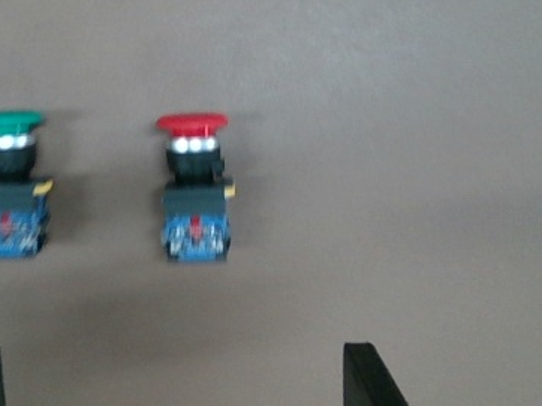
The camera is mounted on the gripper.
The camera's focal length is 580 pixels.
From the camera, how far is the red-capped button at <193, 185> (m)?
0.309
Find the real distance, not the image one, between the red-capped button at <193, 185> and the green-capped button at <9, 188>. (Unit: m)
0.098
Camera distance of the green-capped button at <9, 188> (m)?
0.295
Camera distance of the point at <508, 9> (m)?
0.332
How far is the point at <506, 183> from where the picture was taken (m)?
0.349
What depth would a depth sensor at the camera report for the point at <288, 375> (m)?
0.356
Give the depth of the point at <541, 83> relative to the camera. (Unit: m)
0.341
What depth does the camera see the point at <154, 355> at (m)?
0.346
